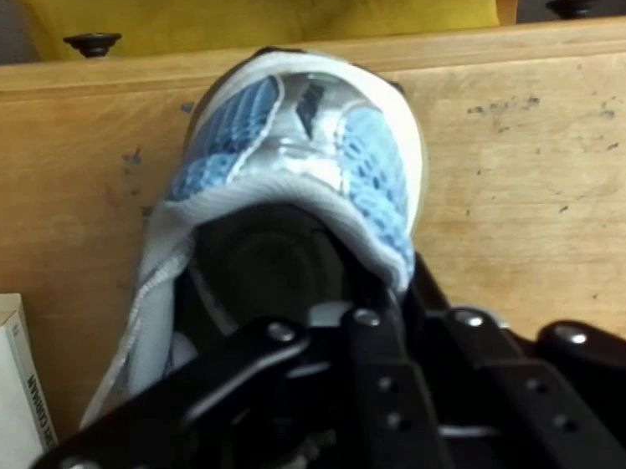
Of the collar located at x=372, y=251 and pixel x=524, y=263, the more remote from the camera is pixel x=524, y=263.
Of pixel x=27, y=265 and pixel x=308, y=373, the more remote from the camera is pixel x=27, y=265.
Of pixel x=500, y=138 and pixel x=147, y=408, the more remote from the camera is pixel x=500, y=138.
Of pixel x=236, y=32 and pixel x=166, y=82, the more remote from the camera is pixel x=236, y=32.
Straight-line distance, pixel x=147, y=408 to the collar located at x=372, y=251: 6.4 cm.
As the crow flies, pixel x=27, y=265 to pixel x=308, y=373 is 19.0 cm.
